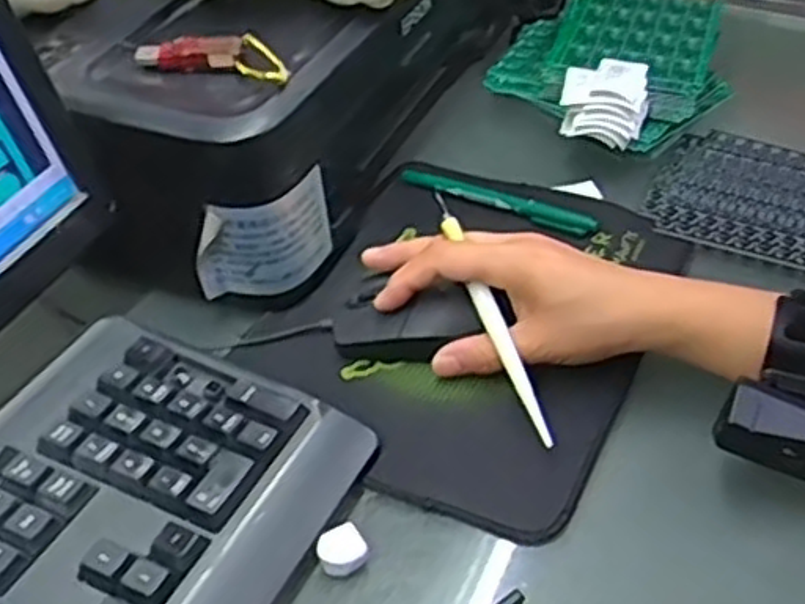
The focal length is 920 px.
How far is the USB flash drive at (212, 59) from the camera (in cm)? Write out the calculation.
Edges: (133, 53), (291, 72)
Actual size across the view ≈ 8.2 cm
Size in pixels = √((291 − 133)² + (72 − 53)²) = 159 px
Distance from the camera = focal length × actual size / size in pixels = 920 × 8.2 / 159 = 47.4 cm
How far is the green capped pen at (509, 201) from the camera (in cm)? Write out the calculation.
Edges: (402, 172), (598, 232)
Actual size across the view ≈ 13.2 cm
Size in pixels = √((598 − 402)² + (232 − 172)²) = 205 px
Distance from the camera = focal length × actual size / size in pixels = 920 × 13.2 / 205 = 59.2 cm
